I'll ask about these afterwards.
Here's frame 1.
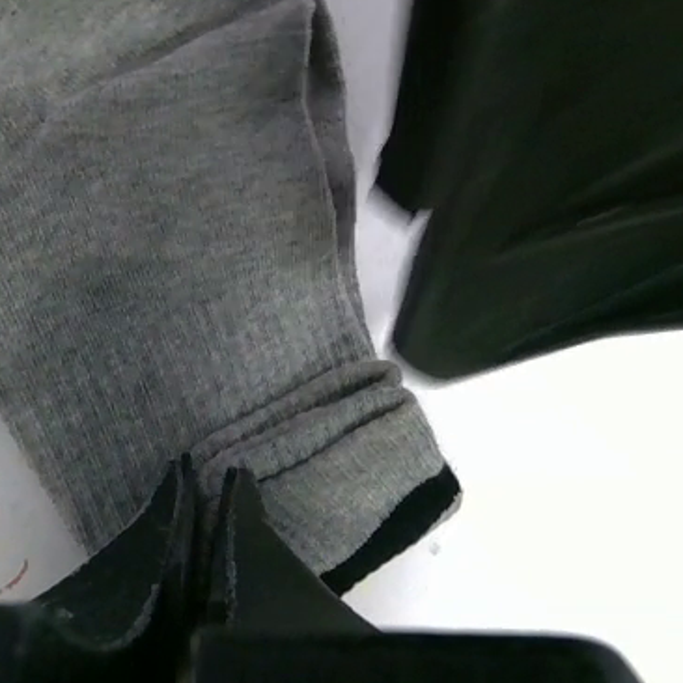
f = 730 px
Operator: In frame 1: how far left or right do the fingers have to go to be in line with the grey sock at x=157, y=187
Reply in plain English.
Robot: Roughly 12 mm to the left.
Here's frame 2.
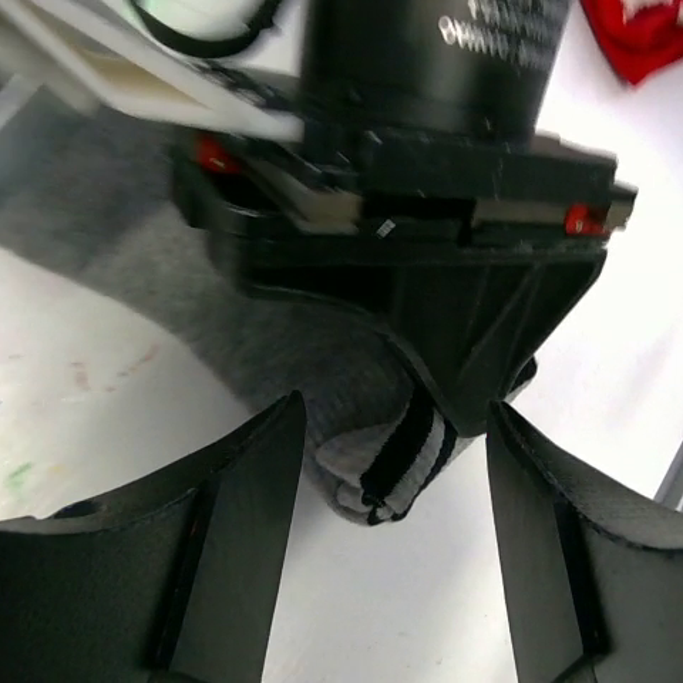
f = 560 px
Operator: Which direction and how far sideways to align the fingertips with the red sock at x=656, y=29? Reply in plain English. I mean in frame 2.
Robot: Something like 123 mm to the right.
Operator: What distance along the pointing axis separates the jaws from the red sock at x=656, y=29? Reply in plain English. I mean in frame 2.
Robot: 218 mm in the pointing direction.
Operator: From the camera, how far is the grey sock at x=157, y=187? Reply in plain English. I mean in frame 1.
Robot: Depth: 146 mm.
